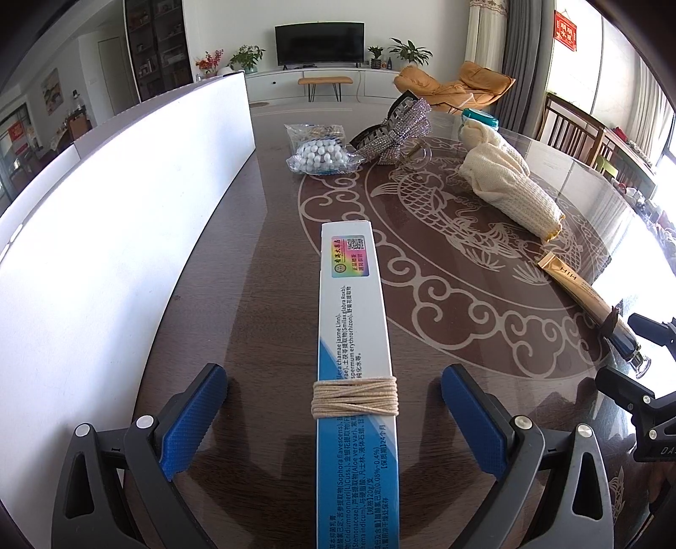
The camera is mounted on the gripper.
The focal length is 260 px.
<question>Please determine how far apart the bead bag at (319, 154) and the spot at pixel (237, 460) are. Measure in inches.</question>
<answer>8.6 in</answer>
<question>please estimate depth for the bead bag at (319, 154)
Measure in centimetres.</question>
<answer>19.5 cm</answer>
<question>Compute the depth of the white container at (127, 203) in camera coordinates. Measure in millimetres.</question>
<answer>99 mm</answer>
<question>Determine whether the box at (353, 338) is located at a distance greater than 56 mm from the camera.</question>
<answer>yes</answer>
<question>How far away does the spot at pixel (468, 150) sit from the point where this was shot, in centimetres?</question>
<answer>24.4 cm</answer>
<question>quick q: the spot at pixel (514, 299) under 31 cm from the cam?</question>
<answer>yes</answer>
